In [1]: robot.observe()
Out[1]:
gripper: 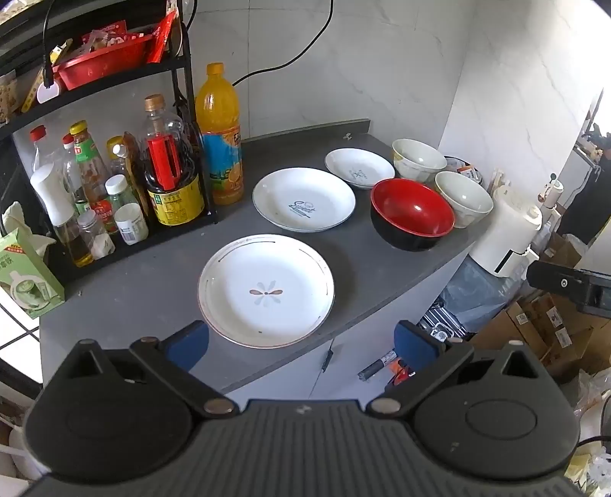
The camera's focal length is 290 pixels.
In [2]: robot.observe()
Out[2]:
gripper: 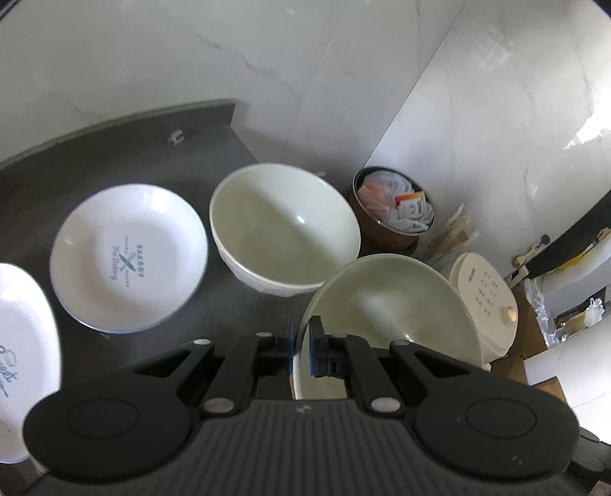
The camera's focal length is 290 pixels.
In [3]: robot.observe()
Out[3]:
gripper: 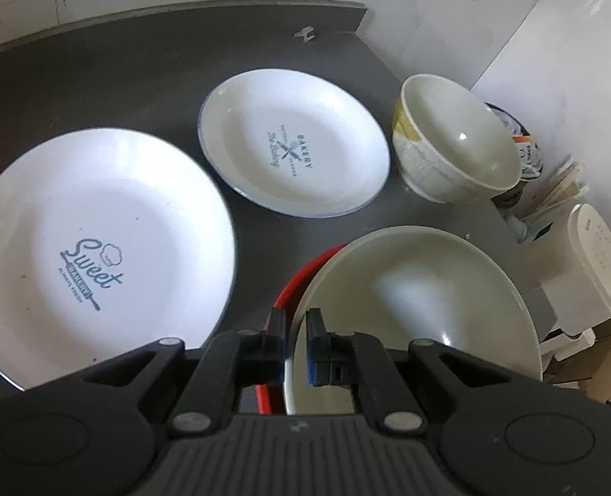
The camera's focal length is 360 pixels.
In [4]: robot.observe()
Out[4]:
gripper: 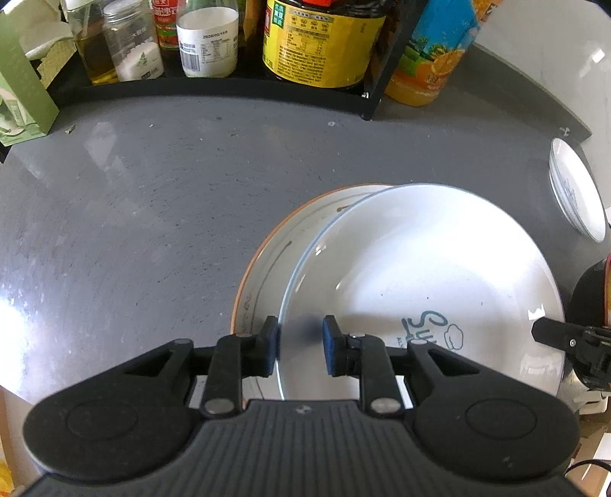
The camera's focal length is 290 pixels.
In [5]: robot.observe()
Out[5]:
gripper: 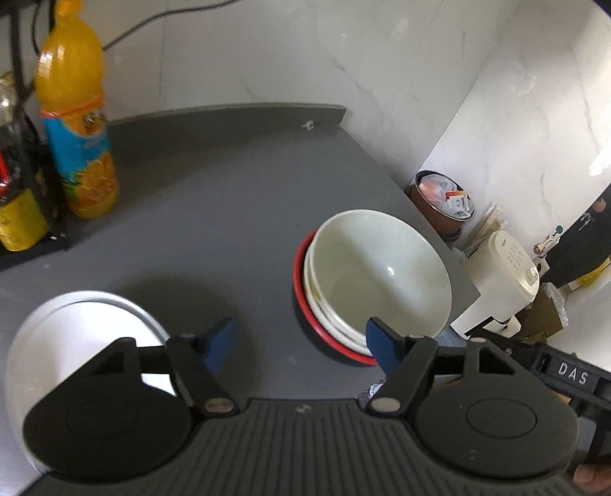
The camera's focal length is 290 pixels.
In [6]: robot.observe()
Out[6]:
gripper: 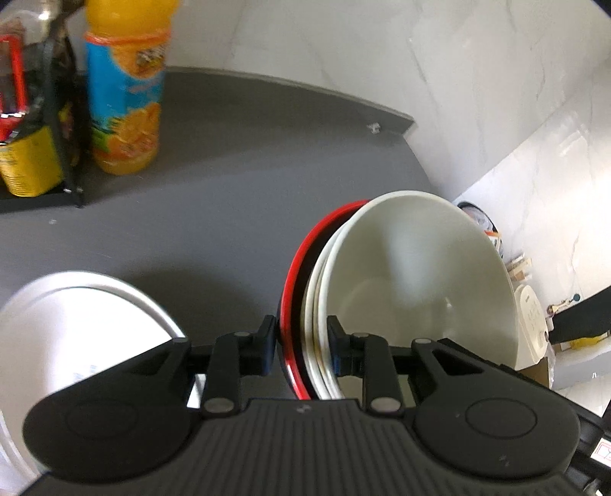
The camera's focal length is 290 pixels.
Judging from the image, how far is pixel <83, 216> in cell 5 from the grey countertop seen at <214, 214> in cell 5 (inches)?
approx. 7.1 inches
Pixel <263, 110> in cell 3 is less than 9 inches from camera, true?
no
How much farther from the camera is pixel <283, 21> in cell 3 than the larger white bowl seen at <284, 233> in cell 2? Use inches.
2.3 inches
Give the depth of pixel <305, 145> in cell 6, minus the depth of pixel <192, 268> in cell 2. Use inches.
5.5 inches
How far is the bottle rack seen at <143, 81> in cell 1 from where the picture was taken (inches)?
approx. 16.5 inches
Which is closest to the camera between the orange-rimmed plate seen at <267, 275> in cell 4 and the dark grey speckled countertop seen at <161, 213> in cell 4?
the orange-rimmed plate
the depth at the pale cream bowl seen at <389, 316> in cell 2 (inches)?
approx. 8.0 inches
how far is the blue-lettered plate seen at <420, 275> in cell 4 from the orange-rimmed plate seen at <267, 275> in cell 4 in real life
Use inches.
approx. 3.7 inches
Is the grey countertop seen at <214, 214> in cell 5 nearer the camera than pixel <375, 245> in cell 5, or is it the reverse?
pixel <375, 245> in cell 5
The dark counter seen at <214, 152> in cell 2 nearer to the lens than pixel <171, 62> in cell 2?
no
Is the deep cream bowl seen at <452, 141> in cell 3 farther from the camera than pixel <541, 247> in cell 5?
no
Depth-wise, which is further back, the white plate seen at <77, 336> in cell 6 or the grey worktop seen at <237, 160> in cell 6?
the grey worktop
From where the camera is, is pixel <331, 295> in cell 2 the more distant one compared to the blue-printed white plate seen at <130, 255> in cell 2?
no
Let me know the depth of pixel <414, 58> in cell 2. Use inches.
approx. 21.3 inches
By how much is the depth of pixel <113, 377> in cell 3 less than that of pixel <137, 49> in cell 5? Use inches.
7.8 inches
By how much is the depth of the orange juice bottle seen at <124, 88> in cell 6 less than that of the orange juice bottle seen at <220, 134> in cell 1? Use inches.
10.9 inches
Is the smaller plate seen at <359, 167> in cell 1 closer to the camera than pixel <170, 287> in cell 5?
no
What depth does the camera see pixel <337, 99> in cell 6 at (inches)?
approx. 16.8 inches
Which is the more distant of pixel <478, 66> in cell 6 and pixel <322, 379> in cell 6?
pixel <478, 66> in cell 6
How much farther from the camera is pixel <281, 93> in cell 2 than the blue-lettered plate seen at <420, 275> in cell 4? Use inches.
11.1 inches
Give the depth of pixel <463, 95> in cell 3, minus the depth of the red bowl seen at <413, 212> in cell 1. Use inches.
-7.6 inches
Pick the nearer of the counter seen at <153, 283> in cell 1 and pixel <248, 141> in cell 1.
the counter seen at <153, 283> in cell 1
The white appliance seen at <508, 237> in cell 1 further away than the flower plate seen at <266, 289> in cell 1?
yes
